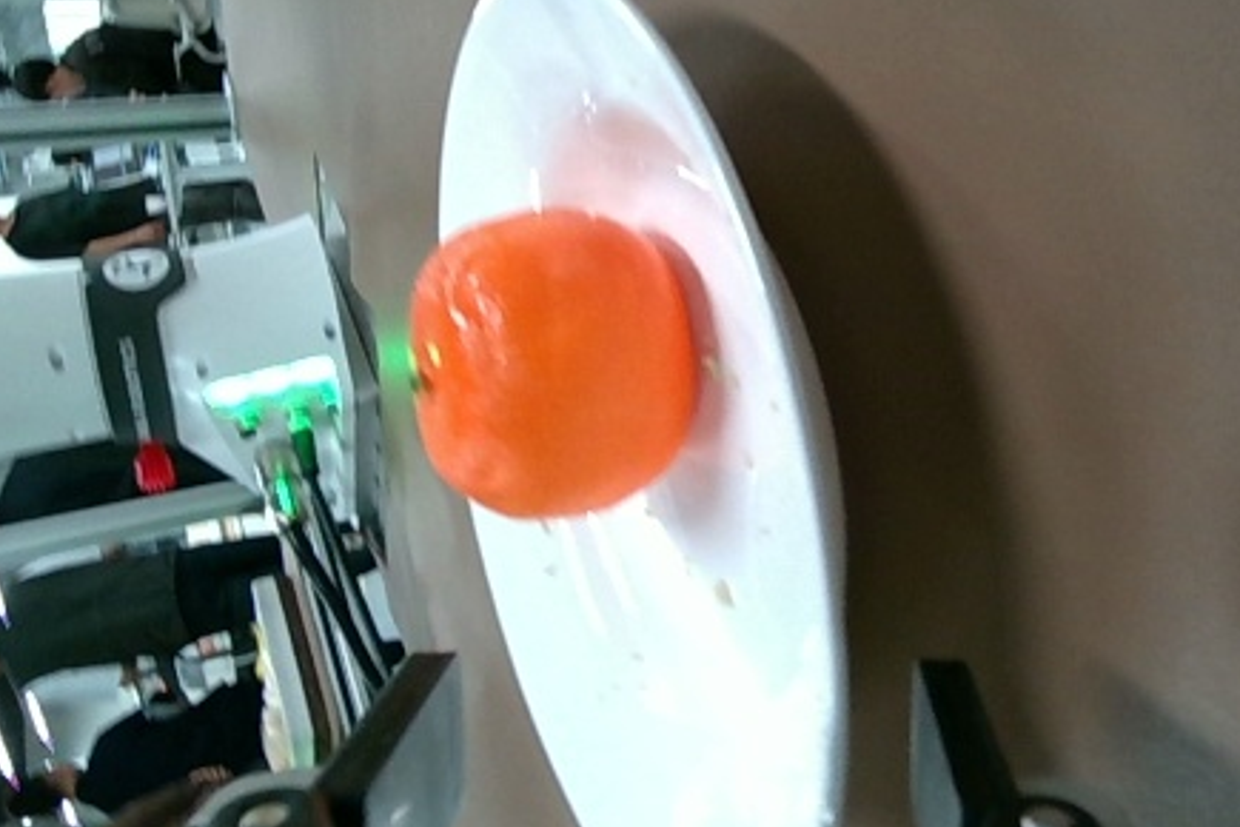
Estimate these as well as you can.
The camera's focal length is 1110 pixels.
The breadth of the orange near (x=554, y=360) is about six centimetres.
Seen from the camera, of the orange near (x=554, y=360) and the plate near (x=677, y=677) the further one is the plate.
In the real scene, the orange near (x=554, y=360) and the plate near (x=677, y=677) are separated by nine centimetres, point to point.
